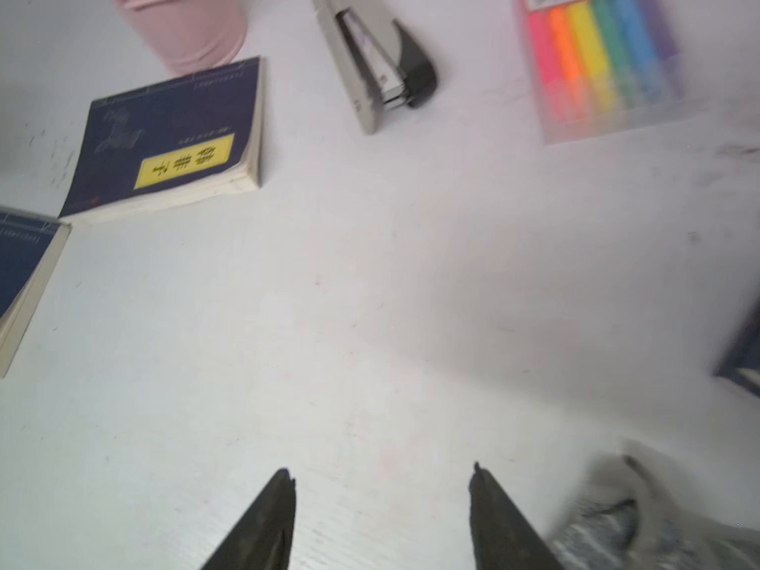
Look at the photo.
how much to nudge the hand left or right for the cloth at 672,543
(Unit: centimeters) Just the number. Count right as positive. +14.3
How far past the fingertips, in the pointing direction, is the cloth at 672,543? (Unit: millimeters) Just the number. 33
